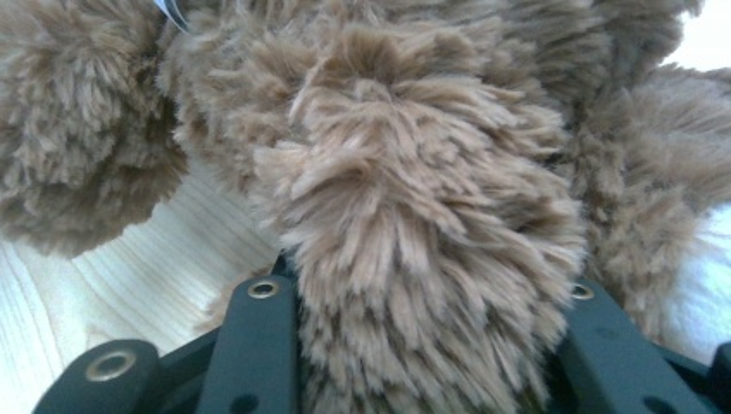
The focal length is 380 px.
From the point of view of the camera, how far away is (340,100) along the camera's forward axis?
0.07 metres

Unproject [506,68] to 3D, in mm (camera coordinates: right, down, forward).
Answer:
(28, -27, 73)

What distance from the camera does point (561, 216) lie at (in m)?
0.07

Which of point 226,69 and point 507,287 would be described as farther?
point 226,69

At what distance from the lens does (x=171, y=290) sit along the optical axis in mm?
155

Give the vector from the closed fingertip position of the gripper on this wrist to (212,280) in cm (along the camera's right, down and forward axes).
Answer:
(-7.1, 2.4, 4.1)

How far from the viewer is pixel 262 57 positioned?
80 millimetres

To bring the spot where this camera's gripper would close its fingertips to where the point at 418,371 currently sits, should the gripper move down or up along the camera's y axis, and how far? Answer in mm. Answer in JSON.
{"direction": "down", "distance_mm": 21}

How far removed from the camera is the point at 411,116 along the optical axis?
2.81 inches

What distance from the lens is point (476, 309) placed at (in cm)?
6.2

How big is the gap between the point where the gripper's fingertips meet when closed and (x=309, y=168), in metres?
0.05

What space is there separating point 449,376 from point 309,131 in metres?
0.05

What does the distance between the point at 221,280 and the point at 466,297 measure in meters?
0.12

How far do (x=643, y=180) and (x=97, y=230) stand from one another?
0.15 meters

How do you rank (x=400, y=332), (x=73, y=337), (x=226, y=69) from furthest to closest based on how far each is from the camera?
(x=73, y=337), (x=226, y=69), (x=400, y=332)

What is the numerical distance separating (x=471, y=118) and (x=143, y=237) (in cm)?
16.9

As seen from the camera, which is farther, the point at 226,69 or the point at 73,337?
the point at 73,337

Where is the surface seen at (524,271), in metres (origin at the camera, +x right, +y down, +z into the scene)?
(0.028, 0.011, 0.065)

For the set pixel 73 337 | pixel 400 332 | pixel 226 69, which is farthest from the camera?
pixel 73 337

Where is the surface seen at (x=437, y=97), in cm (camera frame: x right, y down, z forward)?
(1.4, -2.1, 7.3)

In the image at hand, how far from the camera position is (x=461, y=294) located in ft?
0.21

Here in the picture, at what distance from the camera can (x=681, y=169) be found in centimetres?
8.4

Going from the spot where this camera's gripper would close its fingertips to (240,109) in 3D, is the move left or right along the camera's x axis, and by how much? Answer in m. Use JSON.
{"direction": "left", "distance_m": 0.037}

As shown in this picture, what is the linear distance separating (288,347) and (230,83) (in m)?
0.06

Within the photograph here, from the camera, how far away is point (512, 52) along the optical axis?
0.07 metres

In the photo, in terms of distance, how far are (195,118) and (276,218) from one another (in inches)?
1.51

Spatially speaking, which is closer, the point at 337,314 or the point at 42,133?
the point at 337,314
